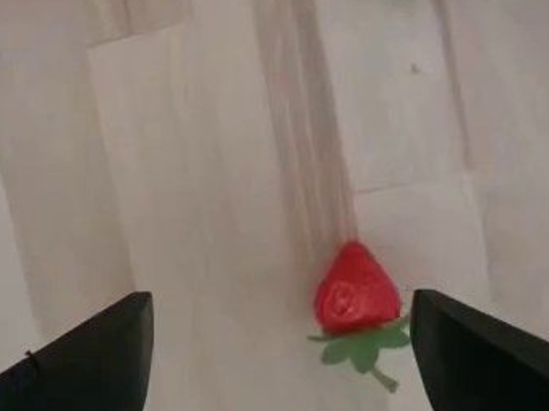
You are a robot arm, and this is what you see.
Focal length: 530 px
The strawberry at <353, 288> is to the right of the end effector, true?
yes
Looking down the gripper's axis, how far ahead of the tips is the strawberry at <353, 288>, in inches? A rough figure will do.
3
